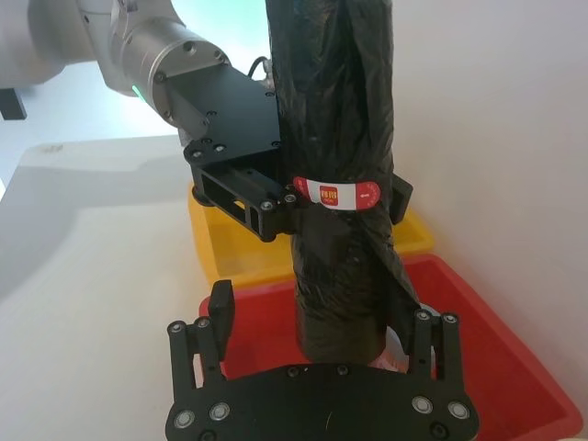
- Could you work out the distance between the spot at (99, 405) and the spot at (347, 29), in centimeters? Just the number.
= 32.9
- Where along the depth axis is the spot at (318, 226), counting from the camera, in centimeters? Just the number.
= 13.4
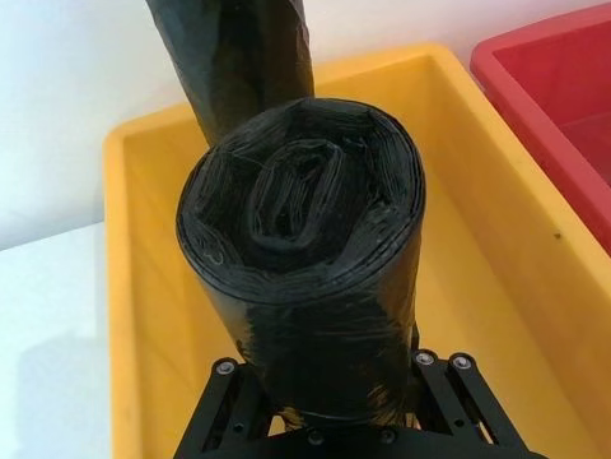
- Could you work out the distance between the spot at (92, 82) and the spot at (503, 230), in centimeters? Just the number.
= 21.1
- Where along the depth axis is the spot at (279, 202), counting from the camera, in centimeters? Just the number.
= 9.3
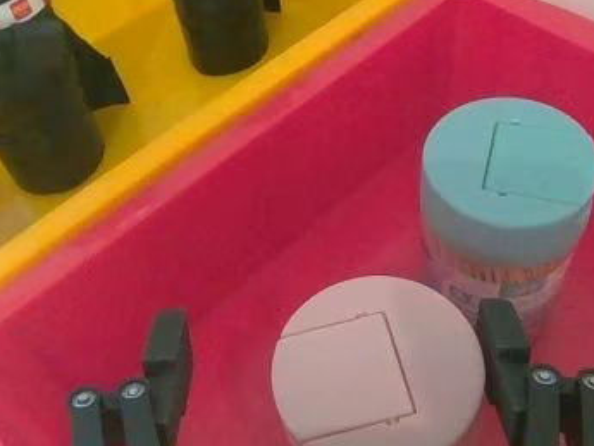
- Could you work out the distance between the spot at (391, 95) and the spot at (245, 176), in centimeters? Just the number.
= 6.9
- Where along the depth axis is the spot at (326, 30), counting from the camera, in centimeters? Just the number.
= 24.3
